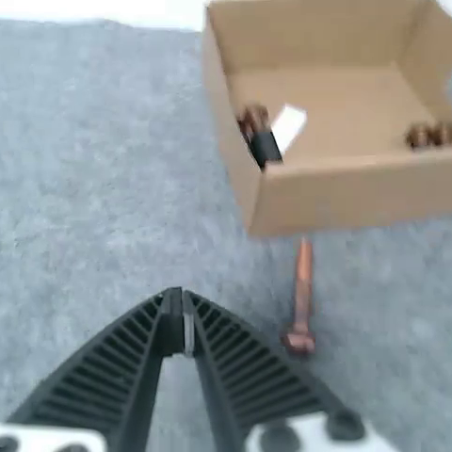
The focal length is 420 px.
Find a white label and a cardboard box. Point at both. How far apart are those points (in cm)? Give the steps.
White label: at (288, 124), depth ≈ 34.1 cm
Cardboard box: at (367, 66), depth ≈ 39.5 cm
Difference across the image ≈ 10.7 cm
Depth difference = 39.5 − 34.1 = 5.4 cm
Distance = √(difference across the image² + depth difference²) = √(10.7² + 5.4²) = 12.0 cm
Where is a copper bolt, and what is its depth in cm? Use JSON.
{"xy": [298, 339], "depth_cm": 22.6}
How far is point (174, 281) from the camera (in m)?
0.257
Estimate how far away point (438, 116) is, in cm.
35.6
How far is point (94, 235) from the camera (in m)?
0.272
